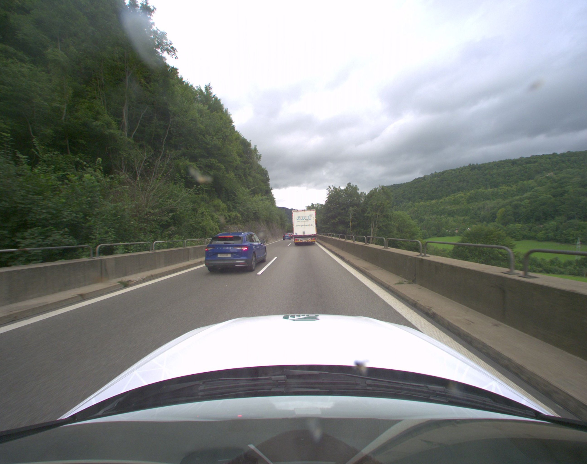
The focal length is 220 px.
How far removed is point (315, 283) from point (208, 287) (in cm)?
310

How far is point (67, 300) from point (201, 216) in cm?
1821

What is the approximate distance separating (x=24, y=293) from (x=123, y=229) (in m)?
8.10

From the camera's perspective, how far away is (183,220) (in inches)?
786

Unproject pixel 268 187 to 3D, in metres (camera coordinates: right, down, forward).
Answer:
(-8.10, -14.30, 72.46)

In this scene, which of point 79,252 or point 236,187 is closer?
point 79,252

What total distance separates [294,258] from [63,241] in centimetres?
994

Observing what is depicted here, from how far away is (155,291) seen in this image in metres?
5.96

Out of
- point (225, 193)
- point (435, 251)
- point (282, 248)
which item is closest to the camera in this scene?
point (282, 248)

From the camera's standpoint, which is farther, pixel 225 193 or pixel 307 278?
pixel 225 193

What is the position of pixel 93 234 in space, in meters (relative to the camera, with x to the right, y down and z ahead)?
(-9.14, 0.13, 10.23)

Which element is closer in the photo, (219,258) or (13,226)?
(219,258)

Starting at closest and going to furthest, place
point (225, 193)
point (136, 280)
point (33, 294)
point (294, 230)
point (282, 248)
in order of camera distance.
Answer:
point (33, 294)
point (136, 280)
point (282, 248)
point (294, 230)
point (225, 193)

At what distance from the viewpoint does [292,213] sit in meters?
23.0

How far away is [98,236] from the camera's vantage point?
430 inches

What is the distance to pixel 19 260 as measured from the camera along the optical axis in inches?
312

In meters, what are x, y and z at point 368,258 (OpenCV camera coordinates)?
(3.33, 1.18, 9.76)

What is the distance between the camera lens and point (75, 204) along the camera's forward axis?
1085cm

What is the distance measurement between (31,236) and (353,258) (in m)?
12.9

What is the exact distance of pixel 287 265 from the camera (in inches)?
404

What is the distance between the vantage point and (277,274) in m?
8.03

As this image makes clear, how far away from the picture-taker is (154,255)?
9028 millimetres

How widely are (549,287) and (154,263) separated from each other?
1079cm
